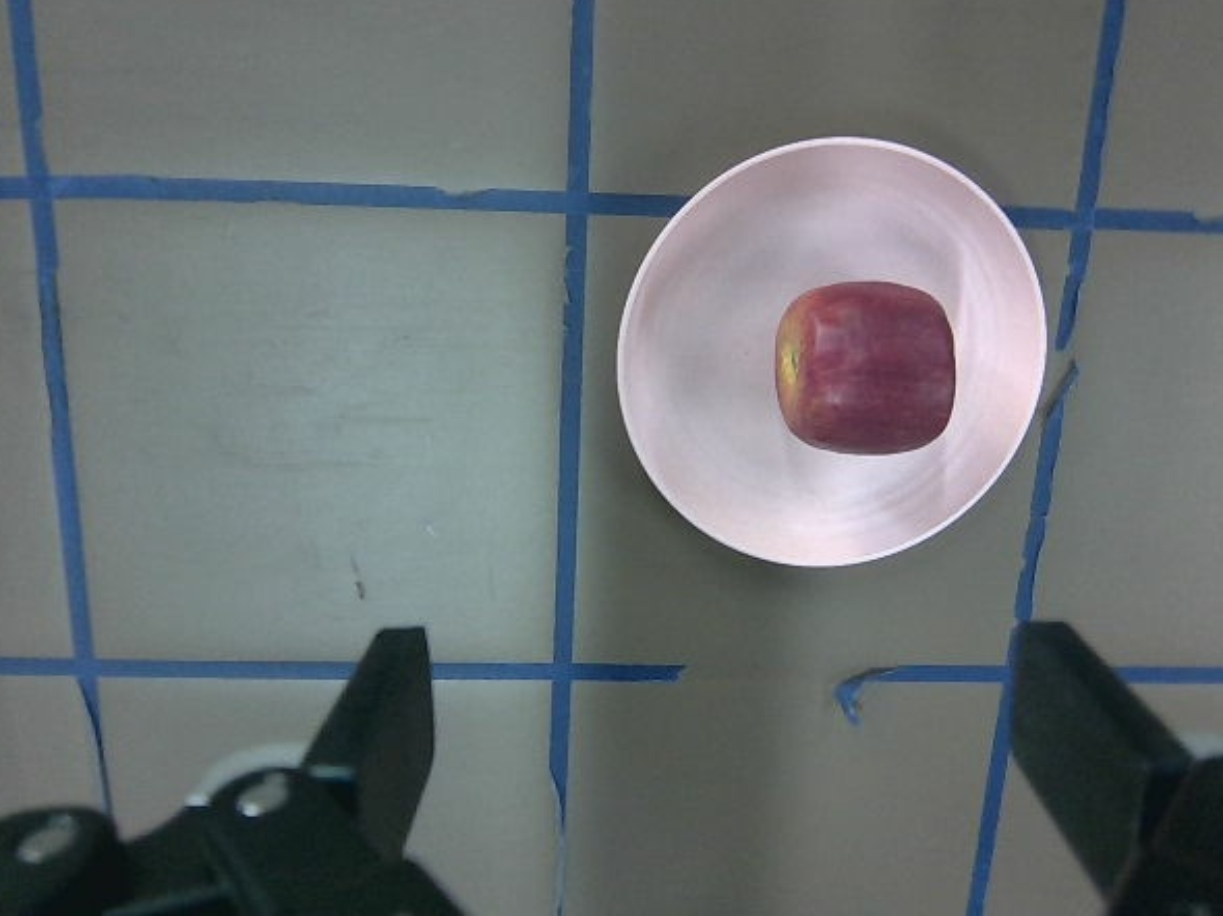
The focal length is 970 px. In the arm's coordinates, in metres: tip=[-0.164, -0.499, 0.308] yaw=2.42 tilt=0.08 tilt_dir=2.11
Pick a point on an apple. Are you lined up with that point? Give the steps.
Apple: pixel (865, 347)
Where the gripper would land: (641, 356)
Offset right in the image ≈ 0.087 m
Offset up in the image ≈ 0.011 m
Image right, in the arm's axes = (cos(yaw), sin(yaw)) = (cos(2.42), sin(2.42)) = (-0.751, 0.661)
Image up, in the arm's axes = (-sin(yaw), cos(yaw)) = (-0.661, -0.751)
Move = offset right · image right + offset up · image up = 0.087 · (-0.751, 0.661) + 0.011 · (-0.661, -0.751) = (-0.073, 0.049) m
Goal = tip + move = (-0.164, -0.499) + (-0.073, 0.049) = (-0.237, -0.450) m
Distance to move = √((-0.073)² + 0.049²) = 0.088 m
Lined up (within 0.02 m)? 0.088 ≥ 0.02, so no
